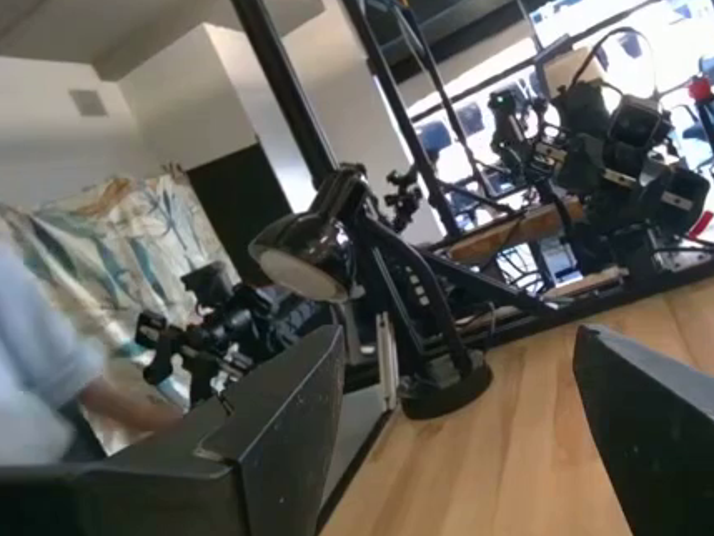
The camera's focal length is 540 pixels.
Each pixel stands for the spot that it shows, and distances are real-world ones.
Measured point to point, pixel 583,125 and pixel 110,260 are 2.87 m apart.
The estimated distance from pixel 133,285 to pixel 133,0 is 1.89 m.
From the lens, pixel 583,125 is about 0.60 m away.
When pixel 133,0 and pixel 345,82 are compared by camera distance, the farther is pixel 345,82.
Pixel 568,0 sits 4.03 m from the camera.
The estimated depth of pixel 133,285 from the camera is 3.05 m.
In this photo, of pixel 110,260 and pixel 619,370, the more distant one is pixel 110,260.
